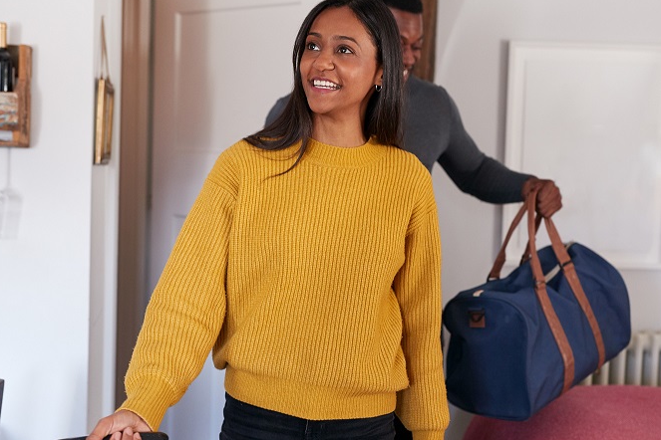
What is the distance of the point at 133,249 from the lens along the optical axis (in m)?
2.87

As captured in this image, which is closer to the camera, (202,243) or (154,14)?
(202,243)

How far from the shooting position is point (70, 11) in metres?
2.05

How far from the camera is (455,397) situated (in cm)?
190

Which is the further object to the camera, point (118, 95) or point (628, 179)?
point (628, 179)

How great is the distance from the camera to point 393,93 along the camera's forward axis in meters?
1.38

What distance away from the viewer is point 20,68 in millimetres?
2011

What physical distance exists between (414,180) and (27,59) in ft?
3.63

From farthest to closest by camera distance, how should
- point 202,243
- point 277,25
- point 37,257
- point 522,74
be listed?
1. point 522,74
2. point 277,25
3. point 37,257
4. point 202,243

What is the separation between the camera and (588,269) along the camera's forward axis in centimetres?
199

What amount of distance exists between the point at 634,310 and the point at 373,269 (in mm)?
2079

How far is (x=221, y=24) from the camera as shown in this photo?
102 inches

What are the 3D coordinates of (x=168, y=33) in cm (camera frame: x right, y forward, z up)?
(-52, 270, 61)

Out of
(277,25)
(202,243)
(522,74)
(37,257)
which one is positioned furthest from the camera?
(522,74)

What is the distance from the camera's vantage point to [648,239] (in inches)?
120

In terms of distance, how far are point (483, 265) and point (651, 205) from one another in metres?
0.67

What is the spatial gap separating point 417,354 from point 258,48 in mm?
1359

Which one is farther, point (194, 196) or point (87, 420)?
point (194, 196)

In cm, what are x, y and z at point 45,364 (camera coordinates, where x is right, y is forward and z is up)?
(-72, 210, -36)

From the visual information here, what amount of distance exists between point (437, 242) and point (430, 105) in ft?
2.02

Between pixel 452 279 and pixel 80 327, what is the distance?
146cm

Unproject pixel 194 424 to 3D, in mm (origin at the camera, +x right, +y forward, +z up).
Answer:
(-425, 2603, -644)

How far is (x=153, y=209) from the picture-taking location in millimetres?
2751
